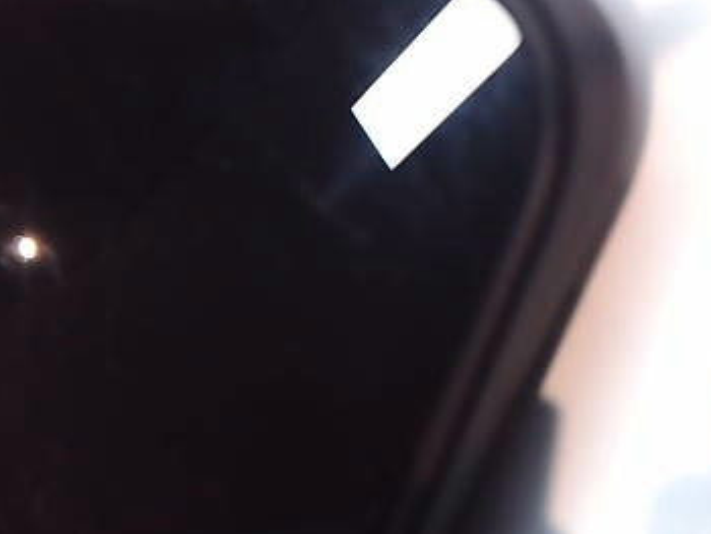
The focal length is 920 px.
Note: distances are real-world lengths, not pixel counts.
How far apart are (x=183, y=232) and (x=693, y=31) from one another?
1.80 inches

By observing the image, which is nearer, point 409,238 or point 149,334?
point 409,238

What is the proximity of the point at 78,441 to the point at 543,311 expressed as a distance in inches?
2.33

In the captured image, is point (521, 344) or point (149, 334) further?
point (149, 334)

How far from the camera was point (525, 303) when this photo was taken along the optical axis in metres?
0.064

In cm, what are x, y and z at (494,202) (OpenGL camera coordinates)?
(0.9, 0.4, -6.2)

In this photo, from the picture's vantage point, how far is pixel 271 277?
77 millimetres

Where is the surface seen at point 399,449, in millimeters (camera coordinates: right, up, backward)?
(3, -14, -71)

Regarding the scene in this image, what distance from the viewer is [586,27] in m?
0.063

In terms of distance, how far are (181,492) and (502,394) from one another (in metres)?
0.037

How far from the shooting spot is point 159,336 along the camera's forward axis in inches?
3.51

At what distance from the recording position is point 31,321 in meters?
0.107

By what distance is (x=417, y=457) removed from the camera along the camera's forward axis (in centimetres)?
7.0

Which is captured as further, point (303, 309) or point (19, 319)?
point (19, 319)

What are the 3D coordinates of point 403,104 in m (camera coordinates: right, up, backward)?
(0.003, 0.011, -0.064)

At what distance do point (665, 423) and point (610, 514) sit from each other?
0.011 m

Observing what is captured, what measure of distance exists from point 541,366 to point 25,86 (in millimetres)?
61

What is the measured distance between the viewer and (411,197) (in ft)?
0.215

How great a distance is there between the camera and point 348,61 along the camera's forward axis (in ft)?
0.220

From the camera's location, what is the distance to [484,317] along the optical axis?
6.4 cm

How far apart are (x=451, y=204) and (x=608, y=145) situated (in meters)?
0.011
